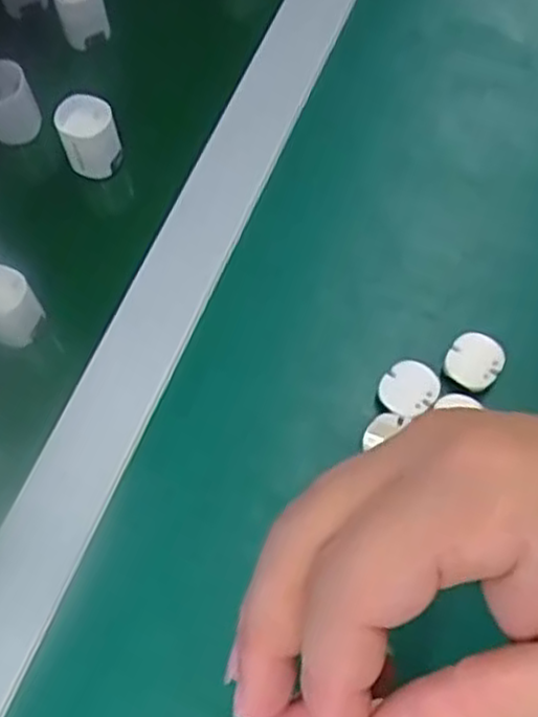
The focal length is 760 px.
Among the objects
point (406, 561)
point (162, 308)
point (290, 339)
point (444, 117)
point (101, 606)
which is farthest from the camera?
point (162, 308)

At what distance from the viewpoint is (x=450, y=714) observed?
16.5 centimetres

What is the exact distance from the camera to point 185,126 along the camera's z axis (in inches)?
21.03

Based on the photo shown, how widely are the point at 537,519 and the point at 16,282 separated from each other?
0.940 ft

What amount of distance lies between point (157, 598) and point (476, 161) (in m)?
0.283

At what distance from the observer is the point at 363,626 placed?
162 millimetres

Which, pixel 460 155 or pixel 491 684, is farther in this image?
pixel 460 155

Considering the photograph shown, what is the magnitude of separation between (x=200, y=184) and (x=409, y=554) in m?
0.416

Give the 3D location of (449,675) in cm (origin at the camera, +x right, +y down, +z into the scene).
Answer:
(4.1, 7.2, 17.2)

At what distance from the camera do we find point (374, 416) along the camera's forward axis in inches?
14.22

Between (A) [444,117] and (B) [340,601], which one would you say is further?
(A) [444,117]

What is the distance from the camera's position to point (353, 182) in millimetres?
420

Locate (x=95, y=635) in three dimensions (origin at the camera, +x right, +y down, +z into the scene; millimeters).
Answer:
(-76, 122, 330)

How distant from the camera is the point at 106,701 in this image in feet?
1.052

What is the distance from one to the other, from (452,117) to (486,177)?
40mm

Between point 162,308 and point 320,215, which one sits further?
point 162,308

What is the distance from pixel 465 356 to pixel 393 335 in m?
0.037

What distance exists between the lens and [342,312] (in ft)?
1.277

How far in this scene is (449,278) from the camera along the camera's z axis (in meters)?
0.395

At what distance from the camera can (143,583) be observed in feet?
1.109

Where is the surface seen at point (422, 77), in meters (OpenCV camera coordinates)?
(0.088, -0.161, 0.446)

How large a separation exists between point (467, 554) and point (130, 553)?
0.695 feet

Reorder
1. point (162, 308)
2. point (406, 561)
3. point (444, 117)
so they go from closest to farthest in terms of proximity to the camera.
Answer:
point (406, 561), point (444, 117), point (162, 308)
